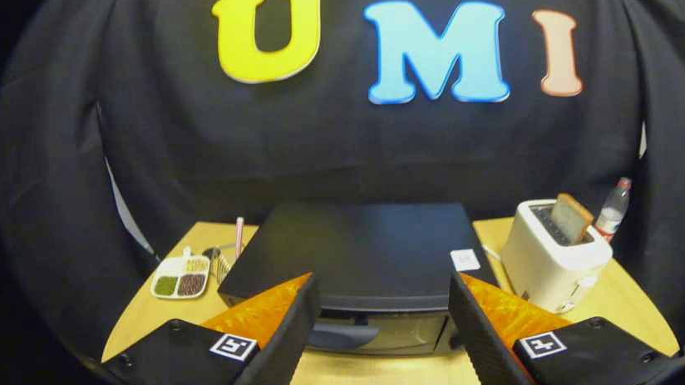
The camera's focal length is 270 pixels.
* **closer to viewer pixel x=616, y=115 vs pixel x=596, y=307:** Pixel x=596, y=307.
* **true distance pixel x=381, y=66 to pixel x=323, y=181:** 40.7 cm.
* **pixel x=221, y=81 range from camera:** 68.0 cm.
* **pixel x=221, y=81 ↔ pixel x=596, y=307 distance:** 112.0 cm.
